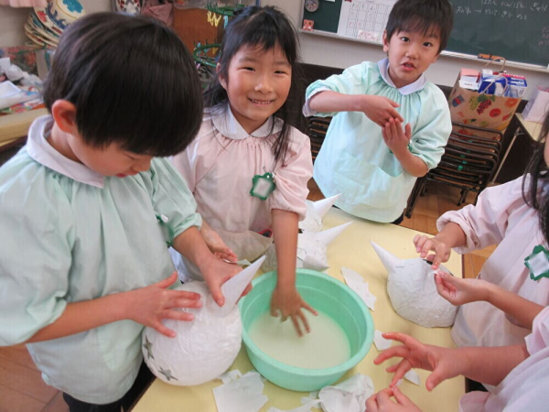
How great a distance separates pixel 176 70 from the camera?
18.2 inches

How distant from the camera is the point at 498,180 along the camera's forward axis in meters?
3.29

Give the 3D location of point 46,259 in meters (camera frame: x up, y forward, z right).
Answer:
(-0.07, 0.47, -0.31)

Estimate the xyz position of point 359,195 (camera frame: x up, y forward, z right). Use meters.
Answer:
(0.04, 1.23, 0.30)

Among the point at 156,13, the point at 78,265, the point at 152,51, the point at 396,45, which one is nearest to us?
the point at 152,51

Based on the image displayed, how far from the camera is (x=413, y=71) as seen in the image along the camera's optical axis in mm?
1124

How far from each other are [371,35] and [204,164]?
260 centimetres

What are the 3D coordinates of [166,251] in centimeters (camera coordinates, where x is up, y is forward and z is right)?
(-9, 68, -21)

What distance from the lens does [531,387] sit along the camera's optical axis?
0.52m

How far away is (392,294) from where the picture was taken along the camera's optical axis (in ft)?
2.82

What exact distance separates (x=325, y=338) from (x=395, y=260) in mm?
283

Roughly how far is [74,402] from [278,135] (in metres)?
0.75

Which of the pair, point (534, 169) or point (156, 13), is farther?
point (156, 13)

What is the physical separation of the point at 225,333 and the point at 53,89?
44cm

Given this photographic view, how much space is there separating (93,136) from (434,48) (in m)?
1.06

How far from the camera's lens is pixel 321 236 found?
3.22 feet

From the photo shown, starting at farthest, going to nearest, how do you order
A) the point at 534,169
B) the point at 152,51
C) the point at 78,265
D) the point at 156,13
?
the point at 156,13, the point at 534,169, the point at 78,265, the point at 152,51

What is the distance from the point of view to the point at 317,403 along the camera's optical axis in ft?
2.04

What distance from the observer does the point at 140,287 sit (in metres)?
0.61

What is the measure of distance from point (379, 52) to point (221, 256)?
281 cm

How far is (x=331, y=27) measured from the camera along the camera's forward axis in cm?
293

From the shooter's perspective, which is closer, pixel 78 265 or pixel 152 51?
pixel 152 51

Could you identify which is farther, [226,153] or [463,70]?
[463,70]
